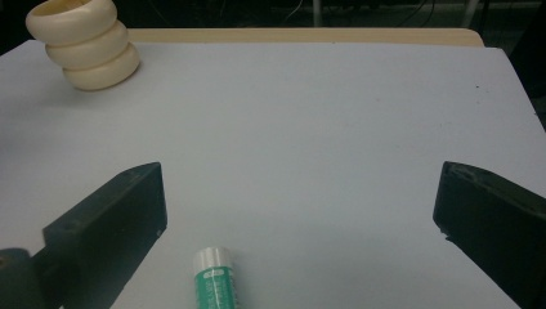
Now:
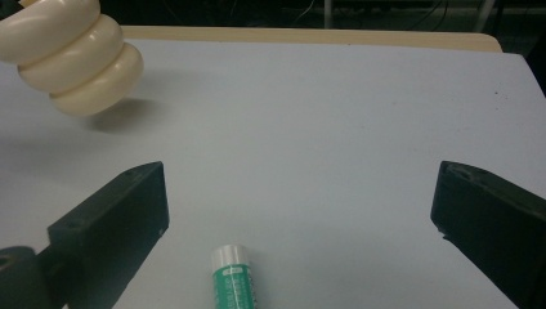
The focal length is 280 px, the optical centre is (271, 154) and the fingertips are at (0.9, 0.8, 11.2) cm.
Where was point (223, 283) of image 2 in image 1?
[204, 286]
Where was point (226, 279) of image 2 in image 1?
[207, 282]
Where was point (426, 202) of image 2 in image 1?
[422, 201]
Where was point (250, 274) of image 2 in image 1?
[232, 276]
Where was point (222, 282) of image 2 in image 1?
[203, 285]
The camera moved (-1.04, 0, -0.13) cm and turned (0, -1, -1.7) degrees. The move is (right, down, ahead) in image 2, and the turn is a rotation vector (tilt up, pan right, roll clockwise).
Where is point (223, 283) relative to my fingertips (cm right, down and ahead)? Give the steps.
Same point in image 1: (204, 286)
Lens distortion: small
Corrected for the turn = (204, 286) rotated by (0, 1, 1.7) degrees = (205, 283)
Disparity in x = 205 - 223 = -18 px
Pixels from centre = 205 - 271 = -66 px
Depth = (focal length * move right - pixels from centre * move ahead) / disparity = (280 * (-1.04) - (-66) * (-0.13)) / (-18) = (-291.2 - 8.58) / (-18) = -299.78 / (-18) = 16.7 cm
Right of the camera = (x - centre x) * depth / focal length = (223 - 271) * 16.7 / 280 = -2.9 cm
Down from the camera = (y - centre y) * depth / focal length = (283 - 154) * 16.7 / 280 = 7.7 cm
Offset = (right, down, depth) - fingertips = (-2.9, 7.7, 16.7) - (0.9, 0.8, 11.2) = (-3.8, 6.9, 5.5) cm
Would the fingertips close on that exact spot? no
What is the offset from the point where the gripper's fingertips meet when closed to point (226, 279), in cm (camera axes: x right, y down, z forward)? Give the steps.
Same point in image 1: (207, 282)
Lens distortion: small
Corrected for the turn = (207, 282) rotated by (0, 1, 1.7) degrees = (208, 280)
Disparity in x = 208 - 226 = -18 px
Pixels from centre = 208 - 271 = -63 px
Depth = (focal length * move right - pixels from centre * move ahead) / disparity = (280 * (-1.04) - (-63) * (-0.13)) / (-18) = (-291.2 - 8.19) / (-18) = -299.39 / (-18) = 16.6 cm
Right of the camera = (x - centre x) * depth / focal length = (226 - 271) * 16.6 / 280 = -2.7 cm
Down from the camera = (y - centre y) * depth / focal length = (279 - 154) * 16.6 / 280 = 7.4 cm
Offset = (right, down, depth) - fingertips = (-2.7, 7.4, 16.6) - (0.9, 0.8, 11.2) = (-3.6, 6.6, 5.4) cm
Would the fingertips close on that exact spot? no
